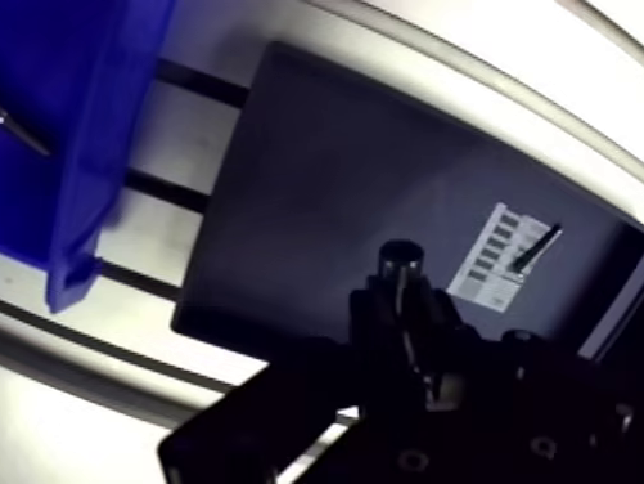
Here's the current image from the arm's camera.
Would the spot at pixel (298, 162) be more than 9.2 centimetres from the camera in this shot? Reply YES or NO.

YES

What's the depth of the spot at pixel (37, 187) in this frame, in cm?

19.5 centimetres or so.

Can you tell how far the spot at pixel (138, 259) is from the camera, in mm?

I'd say 223 millimetres.

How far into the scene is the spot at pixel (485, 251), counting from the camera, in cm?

About 22.1 centimetres from the camera.

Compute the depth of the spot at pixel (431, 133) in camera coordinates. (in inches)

It's roughly 7.7 inches from the lens.

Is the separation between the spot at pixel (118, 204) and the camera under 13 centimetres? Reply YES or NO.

NO

